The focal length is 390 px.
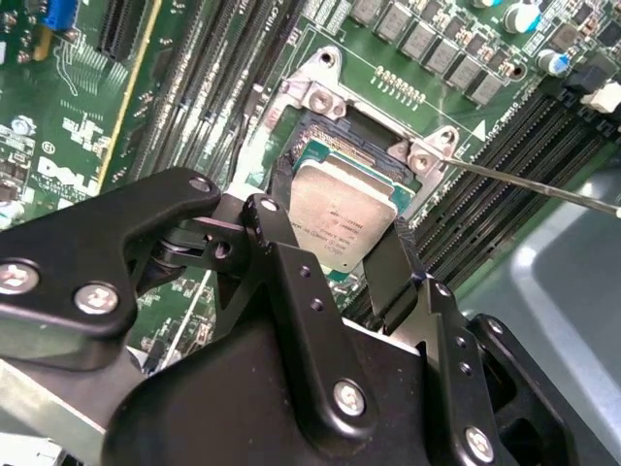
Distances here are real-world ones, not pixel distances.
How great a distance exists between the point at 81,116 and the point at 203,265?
9.4 centimetres

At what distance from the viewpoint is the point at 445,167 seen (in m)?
0.15

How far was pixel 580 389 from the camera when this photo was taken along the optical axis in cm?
12.9

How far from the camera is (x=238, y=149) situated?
0.15m

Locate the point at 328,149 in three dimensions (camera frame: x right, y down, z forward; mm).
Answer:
(7, -29, 139)

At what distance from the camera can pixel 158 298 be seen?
202 millimetres

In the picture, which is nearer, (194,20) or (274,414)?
(274,414)

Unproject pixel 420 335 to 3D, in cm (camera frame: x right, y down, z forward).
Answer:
(3.0, 2.8, 10.2)

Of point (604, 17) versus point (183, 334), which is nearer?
point (604, 17)

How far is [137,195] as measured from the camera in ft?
0.29

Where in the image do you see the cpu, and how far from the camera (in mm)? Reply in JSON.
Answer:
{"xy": [340, 204], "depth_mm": 142}

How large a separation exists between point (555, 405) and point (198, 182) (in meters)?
0.11

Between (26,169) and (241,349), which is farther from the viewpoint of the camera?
(26,169)

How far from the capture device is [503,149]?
0.489ft

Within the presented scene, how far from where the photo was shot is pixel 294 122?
149 mm

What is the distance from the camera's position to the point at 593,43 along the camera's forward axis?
133 millimetres

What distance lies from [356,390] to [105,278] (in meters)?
0.05

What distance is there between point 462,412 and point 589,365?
9.0 cm
